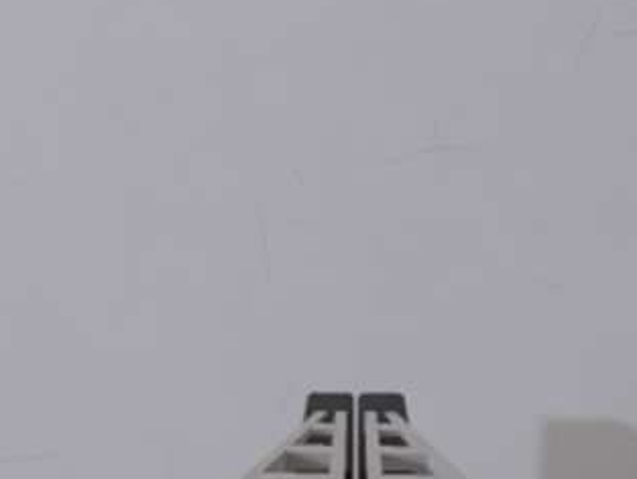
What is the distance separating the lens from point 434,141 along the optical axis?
0.172 meters

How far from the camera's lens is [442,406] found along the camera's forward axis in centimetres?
18.3

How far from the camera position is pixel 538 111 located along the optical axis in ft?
0.552

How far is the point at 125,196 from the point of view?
0.183m

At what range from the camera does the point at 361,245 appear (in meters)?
0.179

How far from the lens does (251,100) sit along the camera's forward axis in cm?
17.5

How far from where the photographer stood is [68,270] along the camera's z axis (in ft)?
0.617

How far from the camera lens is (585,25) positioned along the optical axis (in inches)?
6.45
